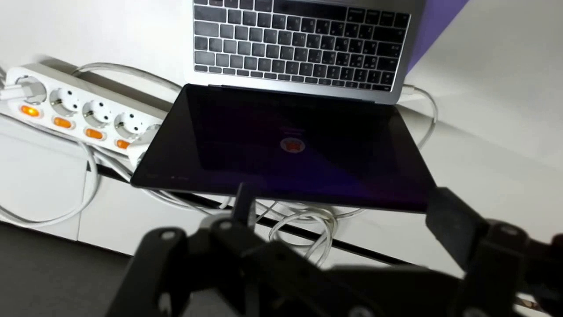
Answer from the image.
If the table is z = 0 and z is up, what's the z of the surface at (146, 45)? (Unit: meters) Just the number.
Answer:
0.000
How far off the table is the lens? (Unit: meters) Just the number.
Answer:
0.462
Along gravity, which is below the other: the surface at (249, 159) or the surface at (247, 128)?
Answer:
surface at (247, 128)
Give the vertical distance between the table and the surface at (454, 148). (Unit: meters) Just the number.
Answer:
0.000
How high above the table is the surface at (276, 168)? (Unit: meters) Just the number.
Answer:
0.170
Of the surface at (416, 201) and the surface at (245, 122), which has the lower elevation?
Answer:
surface at (245, 122)
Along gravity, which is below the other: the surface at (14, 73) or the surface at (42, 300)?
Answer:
surface at (14, 73)
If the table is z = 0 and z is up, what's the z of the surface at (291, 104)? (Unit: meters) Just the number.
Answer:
0.035
